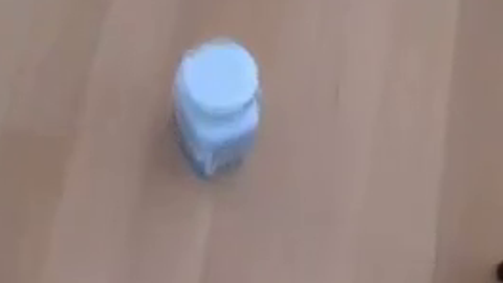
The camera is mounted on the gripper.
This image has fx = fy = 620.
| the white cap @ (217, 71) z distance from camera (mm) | 320 |
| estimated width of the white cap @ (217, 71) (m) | 0.040 |
